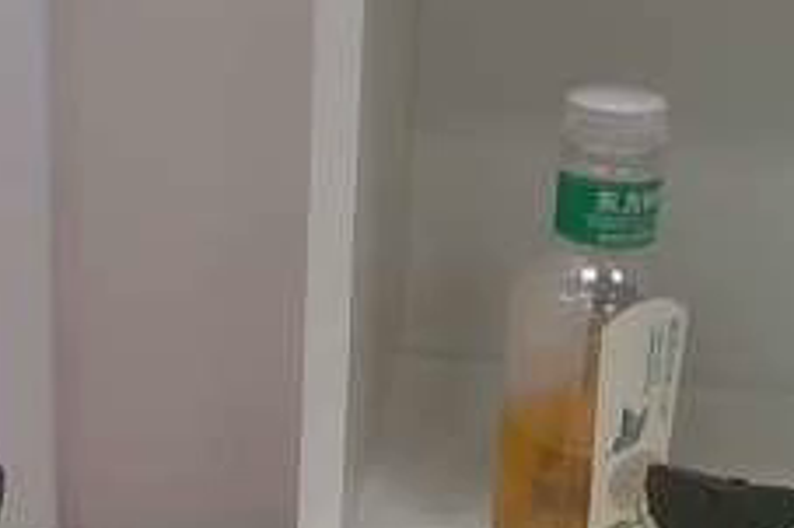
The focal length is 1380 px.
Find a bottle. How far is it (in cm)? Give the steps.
Position in the image: (596, 347)
Opposite edges: (508, 331), (682, 346)
Span in pixels = √((682 − 508)² + (346 − 331)²) = 175 px
Real span ≈ 6.8 cm
Distance = focal length × real span / span in pixels = 1380 × 6.8 / 175 = 53.6 cm
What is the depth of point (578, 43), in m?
0.729
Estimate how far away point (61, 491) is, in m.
0.874
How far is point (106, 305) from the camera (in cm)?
83.6
